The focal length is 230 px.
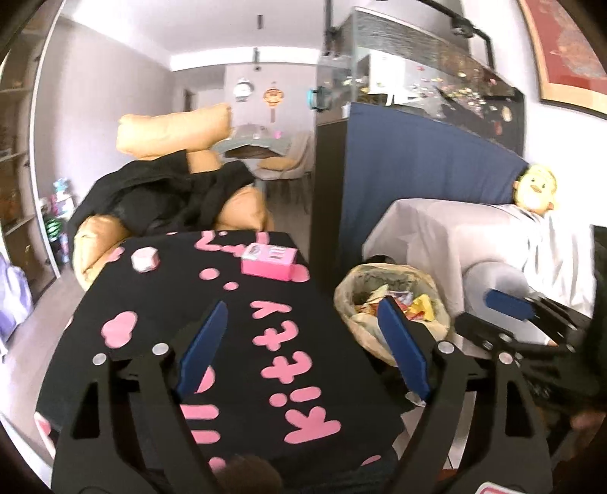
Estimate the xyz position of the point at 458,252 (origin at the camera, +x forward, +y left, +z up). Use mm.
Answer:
(445, -360, -21)

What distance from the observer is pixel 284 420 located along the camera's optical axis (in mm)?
217

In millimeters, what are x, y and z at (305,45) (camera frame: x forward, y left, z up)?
(3224, -87, 3724)

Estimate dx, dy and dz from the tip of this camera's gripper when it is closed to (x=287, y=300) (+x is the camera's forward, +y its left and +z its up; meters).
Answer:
(0.307, 0.026, -0.075)

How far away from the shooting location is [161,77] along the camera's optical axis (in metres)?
2.822

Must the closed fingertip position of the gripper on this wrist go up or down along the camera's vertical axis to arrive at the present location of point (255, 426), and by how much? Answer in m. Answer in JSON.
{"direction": "down", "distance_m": 0.178}

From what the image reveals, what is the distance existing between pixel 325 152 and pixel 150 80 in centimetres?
387.5

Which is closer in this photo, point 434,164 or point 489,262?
point 489,262

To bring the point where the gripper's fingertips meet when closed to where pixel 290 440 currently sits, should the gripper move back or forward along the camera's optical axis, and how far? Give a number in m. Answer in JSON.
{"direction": "forward", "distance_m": 0.059}

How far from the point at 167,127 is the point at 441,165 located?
1225mm

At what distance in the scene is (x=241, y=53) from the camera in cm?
326.0

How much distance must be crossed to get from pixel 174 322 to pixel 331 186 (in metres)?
0.616

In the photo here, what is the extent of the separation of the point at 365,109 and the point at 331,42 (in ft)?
1.271

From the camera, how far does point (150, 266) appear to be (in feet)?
1.509

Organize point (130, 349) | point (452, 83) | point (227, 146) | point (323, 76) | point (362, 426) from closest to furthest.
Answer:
point (362, 426) → point (130, 349) → point (452, 83) → point (323, 76) → point (227, 146)

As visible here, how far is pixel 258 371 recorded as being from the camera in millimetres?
283

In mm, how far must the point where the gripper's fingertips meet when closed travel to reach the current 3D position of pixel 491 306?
190

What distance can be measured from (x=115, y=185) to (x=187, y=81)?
197.83 inches

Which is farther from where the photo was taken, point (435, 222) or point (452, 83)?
point (452, 83)

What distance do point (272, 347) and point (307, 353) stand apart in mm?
54

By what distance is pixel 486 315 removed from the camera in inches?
13.34

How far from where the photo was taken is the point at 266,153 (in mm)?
2503

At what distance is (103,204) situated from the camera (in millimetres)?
575

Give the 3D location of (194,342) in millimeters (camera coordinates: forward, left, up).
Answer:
(79, 42, -39)

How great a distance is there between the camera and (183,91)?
13.002ft

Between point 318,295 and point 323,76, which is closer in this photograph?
point 318,295

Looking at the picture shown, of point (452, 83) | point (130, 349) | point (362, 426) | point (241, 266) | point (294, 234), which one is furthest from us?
point (294, 234)
